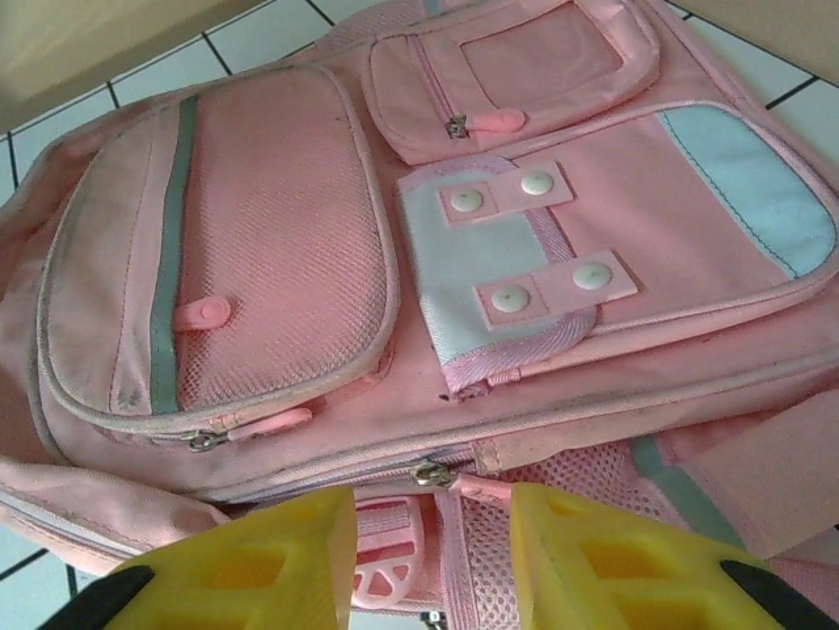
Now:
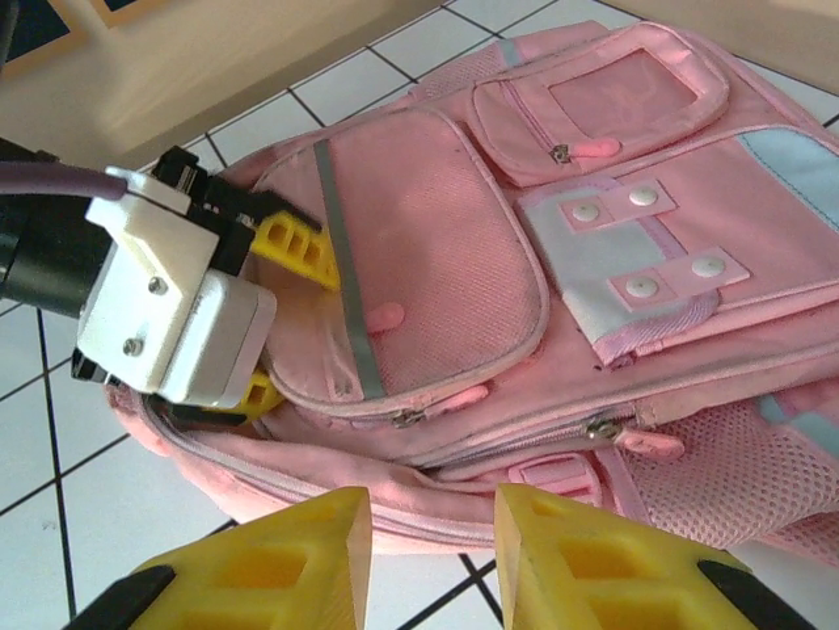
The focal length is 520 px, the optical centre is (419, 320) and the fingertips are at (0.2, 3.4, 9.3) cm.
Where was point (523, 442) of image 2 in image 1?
[342, 482]
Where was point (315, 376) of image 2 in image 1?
[99, 379]
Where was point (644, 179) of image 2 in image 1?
[543, 161]
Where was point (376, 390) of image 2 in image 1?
[169, 404]
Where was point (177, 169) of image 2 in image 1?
out of view
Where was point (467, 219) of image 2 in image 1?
[326, 202]
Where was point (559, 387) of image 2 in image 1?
[393, 418]
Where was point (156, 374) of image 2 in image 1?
out of view
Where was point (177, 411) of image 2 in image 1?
out of view
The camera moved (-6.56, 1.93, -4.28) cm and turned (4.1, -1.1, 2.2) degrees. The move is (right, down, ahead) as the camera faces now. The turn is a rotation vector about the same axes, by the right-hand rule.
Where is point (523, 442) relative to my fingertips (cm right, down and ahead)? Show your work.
Match in image 1: (342, 482)
Lens distortion: small
With the camera's turn undone = (342, 482) rotated by (-4.1, 1.1, -2.2) degrees = (357, 526)
Disparity in x = 357 - 523 = -166 px
Pixels from centre = 357 - 419 = -62 px
Depth = (focal length * move right - pixels from centre * move ahead) / disparity = (520 * (-6.56) - (-62) * (-4.28)) / (-166) = (-3411.2 - 265.36) / (-166) = -3676.56 / (-166) = 22.1 cm
Right of the camera = (x - centre x) * depth / focal length = (523 - 419) * 22.1 / 520 = 4.4 cm
Down from the camera = (y - centre y) * depth / focal length = (442 - 320) * 22.1 / 520 = 5.2 cm
Offset = (right, down, depth) - fingertips = (4.4, 5.2, 22.1) - (0.2, 3.4, 9.3) = (4.2, 1.8, 12.8) cm
Between the fingers? no
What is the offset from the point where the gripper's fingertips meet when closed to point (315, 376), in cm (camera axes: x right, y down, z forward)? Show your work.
Match in image 1: (99, 379)
Lens distortion: small
With the camera's turn undone = (99, 379) rotated by (-4.1, 1.1, -2.2) degrees = (112, 428)
Disparity in x = 112 - 315 = -203 px
Pixels from centre = 112 - 419 = -307 px
Depth = (focal length * move right - pixels from centre * move ahead) / disparity = (520 * (-6.56) - (-307) * (-4.28)) / (-203) = (-3411.2 - 1313.96) / (-203) = -4725.16 / (-203) = 23.3 cm
Right of the camera = (x - centre x) * depth / focal length = (315 - 419) * 23.3 / 520 = -4.7 cm
Down from the camera = (y - centre y) * depth / focal length = (376 - 320) * 23.3 / 520 = 2.5 cm
Offset = (right, down, depth) - fingertips = (-4.7, 2.5, 23.3) - (0.2, 3.4, 9.3) = (-4.9, -0.9, 14.0) cm
Between the fingers? no
